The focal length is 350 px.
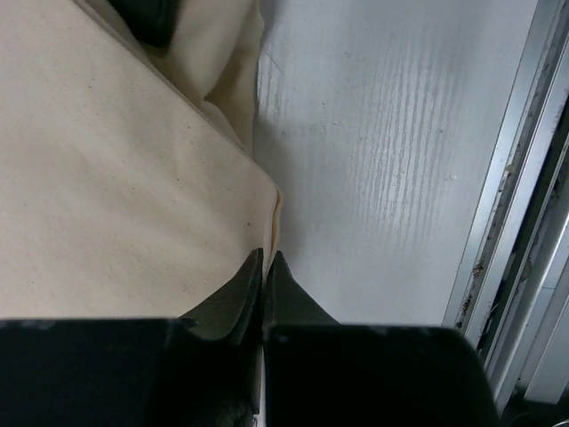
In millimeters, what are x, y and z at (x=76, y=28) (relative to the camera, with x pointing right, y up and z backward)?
(-81, 75, -137)

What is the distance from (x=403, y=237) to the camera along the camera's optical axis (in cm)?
19.4

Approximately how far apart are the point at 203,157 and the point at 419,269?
13.4 cm

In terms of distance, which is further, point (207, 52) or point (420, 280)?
point (420, 280)

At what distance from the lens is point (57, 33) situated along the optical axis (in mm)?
139

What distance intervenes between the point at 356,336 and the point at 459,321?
0.21m

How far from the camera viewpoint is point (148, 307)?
0.20 m

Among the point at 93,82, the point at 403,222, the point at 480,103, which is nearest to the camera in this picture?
the point at 93,82

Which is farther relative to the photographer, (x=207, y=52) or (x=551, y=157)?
(x=551, y=157)

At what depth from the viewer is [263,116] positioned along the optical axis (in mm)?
179

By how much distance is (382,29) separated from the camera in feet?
0.53

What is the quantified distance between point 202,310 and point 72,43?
0.13 meters

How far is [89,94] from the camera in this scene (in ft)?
0.49

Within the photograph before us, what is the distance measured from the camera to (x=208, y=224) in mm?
169

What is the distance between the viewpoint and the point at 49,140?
16.1 cm

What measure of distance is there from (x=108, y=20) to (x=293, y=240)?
0.440 feet

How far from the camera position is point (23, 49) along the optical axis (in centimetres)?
14.4

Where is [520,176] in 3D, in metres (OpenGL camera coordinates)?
(0.126, 0.022, -0.183)

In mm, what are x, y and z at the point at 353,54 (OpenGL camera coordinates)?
(34, 77, -165)

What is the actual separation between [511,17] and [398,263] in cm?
12.9

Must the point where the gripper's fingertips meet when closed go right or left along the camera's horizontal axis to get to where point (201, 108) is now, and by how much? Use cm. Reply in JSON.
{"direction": "left", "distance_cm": 3.1}

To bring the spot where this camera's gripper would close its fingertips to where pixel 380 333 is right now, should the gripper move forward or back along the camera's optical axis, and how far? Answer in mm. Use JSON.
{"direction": "back", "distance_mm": 117}

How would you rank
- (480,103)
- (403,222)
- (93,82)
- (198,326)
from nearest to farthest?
(198,326), (93,82), (480,103), (403,222)

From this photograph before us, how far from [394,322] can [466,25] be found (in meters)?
0.16

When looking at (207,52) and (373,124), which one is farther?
(373,124)

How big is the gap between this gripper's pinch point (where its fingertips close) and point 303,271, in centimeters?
6.2

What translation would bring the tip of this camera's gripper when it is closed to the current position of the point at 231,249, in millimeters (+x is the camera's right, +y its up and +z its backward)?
(-20, 1, -25)
